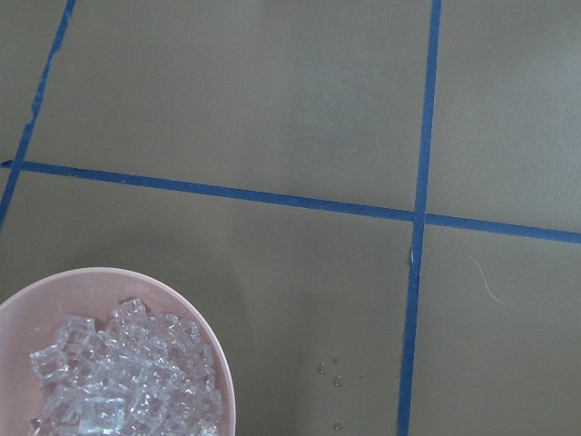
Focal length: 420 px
How far does the surface at (106, 59) sit from the surface at (559, 141)? (in centimeters) Tell me briefly. -> Going straight from the surface at (559, 141) to the surface at (106, 59) covers 47 cm.
How far from the surface at (158, 255) is the surface at (63, 34)? (in centimeters) Tell me briefly. -> The 3D distance between the surface at (63, 34) and the surface at (158, 255) comes to 28 cm.
I'm wondering how far the surface at (119, 94) is from the surface at (320, 24). (in centimeters) Tell me briefly. -> The real-world distance between the surface at (320, 24) and the surface at (119, 94) is approximately 23 cm.
From where this photo was taken, how far away is the surface at (119, 94)? (in centimeters) Tell me briefly. -> In camera coordinates, the surface at (119, 94) has a depth of 44 cm.
Let me know the depth of the surface at (559, 141). (in centimeters) Tell me briefly. -> The surface at (559, 141) appears at a camera distance of 41 cm.
Guess how far the surface at (222, 123) is from the lens. (in centimeters) Tell me briefly. -> From the viewpoint of this photo, the surface at (222, 123) is 43 cm away.
